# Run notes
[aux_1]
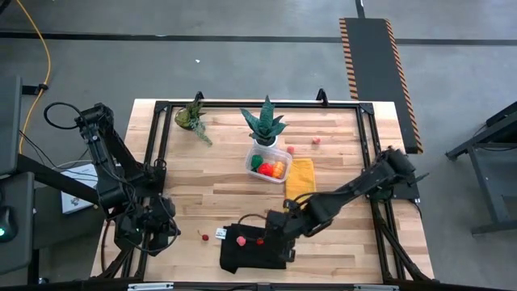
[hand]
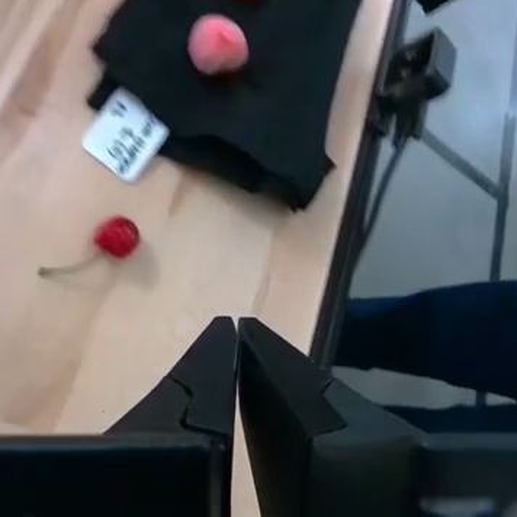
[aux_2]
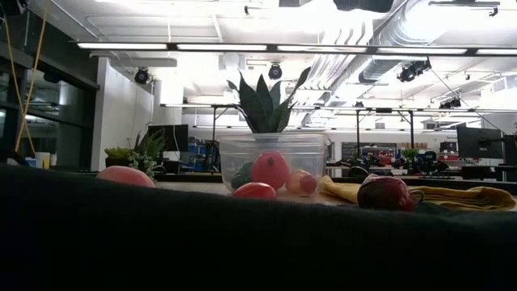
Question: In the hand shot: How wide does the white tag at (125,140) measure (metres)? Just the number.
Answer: 0.039

